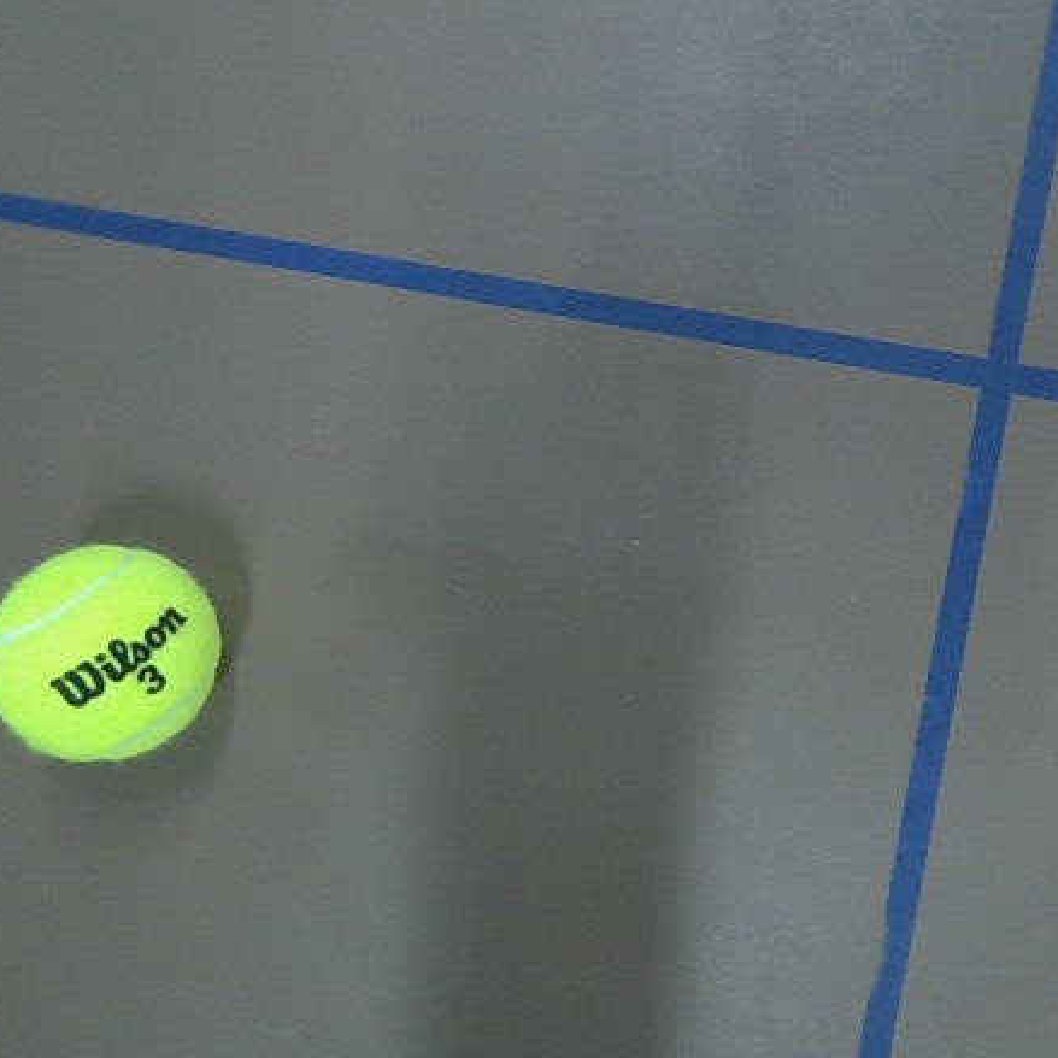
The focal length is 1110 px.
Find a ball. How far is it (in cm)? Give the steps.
Pixel: (104, 637)
Edge pixels: (102, 545), (102, 760)
Size in the image = 760 − 545 = 215 px
Actual size ≈ 6.6 cm
Distance = focal length × actual size ÷ size in the image = 1110 × 6.6 ÷ 215 = 34.1 cm
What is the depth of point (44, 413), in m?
0.403
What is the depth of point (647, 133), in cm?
38.7
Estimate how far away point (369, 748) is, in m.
0.385
